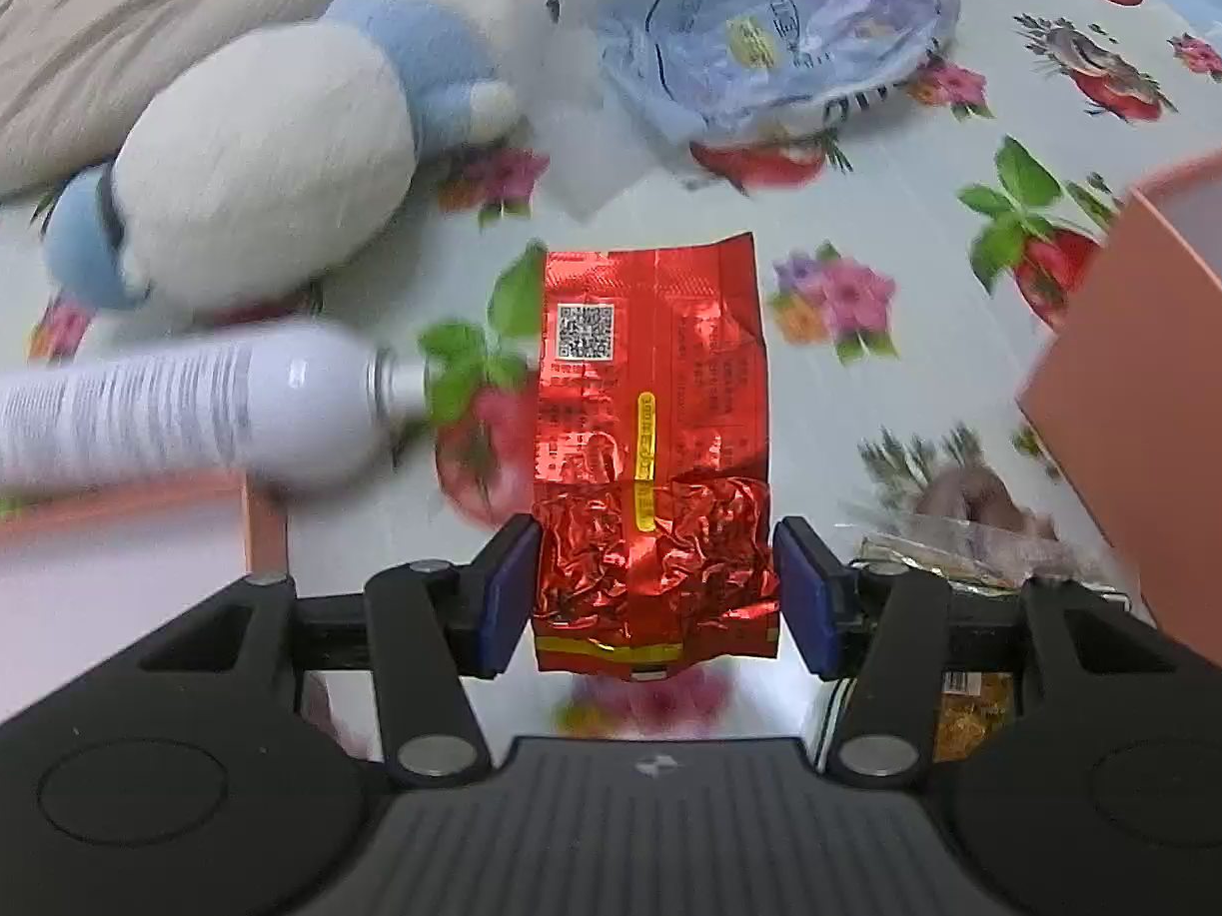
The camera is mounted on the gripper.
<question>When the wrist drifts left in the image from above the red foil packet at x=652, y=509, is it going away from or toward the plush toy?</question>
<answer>toward</answer>
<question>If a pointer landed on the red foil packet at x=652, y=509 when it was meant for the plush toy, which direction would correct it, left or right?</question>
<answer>left</answer>
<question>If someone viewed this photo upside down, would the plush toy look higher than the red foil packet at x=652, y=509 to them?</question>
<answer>no</answer>
